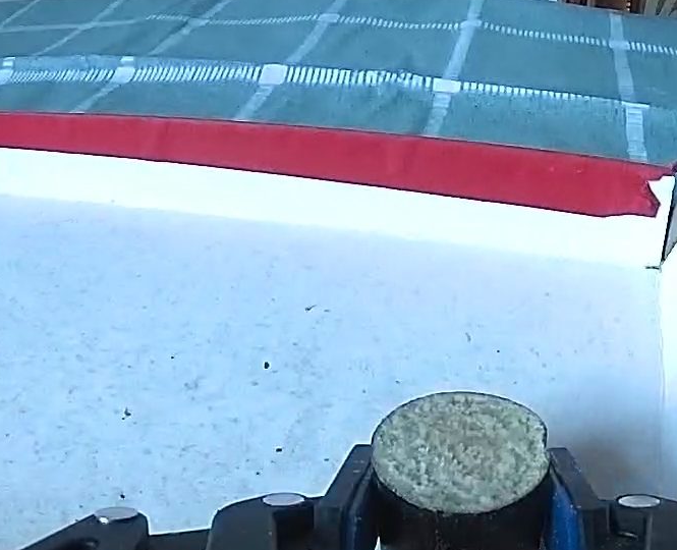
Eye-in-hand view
Which of these two is further from the camera: the spot at (113, 173), the spot at (531, 56)? Format: JSON
Answer: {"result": "spot at (531, 56)"}
Where along the depth axis is the spot at (417, 416), counting from the camera in millimetres? Format: JSON
Answer: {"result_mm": 133}
Can you estimate how far the spot at (219, 185) is from the spot at (151, 408) in millimetres? Format: JSON
Answer: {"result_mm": 95}
Would you say the spot at (219, 185) sits under 100mm away from the camera? Format: JSON
Answer: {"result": false}
So how far away from us is the spot at (151, 408) in this picture in millimetres? Format: JSON
Answer: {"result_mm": 200}
